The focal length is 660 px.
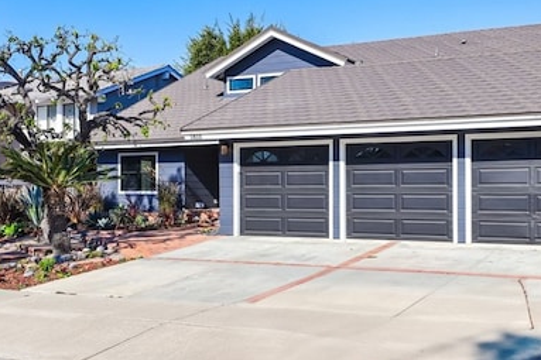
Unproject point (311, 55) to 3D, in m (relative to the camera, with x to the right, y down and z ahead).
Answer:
(1.33, -4.00, 21.39)

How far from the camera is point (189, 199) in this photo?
70.8ft

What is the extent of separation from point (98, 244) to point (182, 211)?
562 cm

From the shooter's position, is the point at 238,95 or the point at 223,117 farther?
the point at 238,95

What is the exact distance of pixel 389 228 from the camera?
15.5 meters

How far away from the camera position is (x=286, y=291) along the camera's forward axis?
1002cm

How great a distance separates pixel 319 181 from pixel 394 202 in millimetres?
1985

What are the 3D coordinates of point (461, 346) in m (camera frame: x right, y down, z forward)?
(1.94, 1.70, 6.61)

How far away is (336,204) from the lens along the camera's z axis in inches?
635

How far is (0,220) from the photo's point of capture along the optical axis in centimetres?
1817

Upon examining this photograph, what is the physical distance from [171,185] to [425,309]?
46.6ft

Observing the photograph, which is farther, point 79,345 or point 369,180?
point 369,180

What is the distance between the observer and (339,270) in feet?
38.8

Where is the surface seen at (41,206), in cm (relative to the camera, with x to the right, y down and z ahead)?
(-538, 64, 1583)

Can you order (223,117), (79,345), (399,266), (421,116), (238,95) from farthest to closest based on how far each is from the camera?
1. (238,95)
2. (223,117)
3. (421,116)
4. (399,266)
5. (79,345)

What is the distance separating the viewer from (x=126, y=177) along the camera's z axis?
894 inches

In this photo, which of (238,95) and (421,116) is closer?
(421,116)

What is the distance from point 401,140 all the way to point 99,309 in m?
8.62

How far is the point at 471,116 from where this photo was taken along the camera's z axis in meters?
13.8

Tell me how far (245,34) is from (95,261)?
25.7m

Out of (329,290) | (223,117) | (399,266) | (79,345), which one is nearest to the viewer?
(79,345)

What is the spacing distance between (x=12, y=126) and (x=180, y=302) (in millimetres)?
8071

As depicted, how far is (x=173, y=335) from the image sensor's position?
759 cm
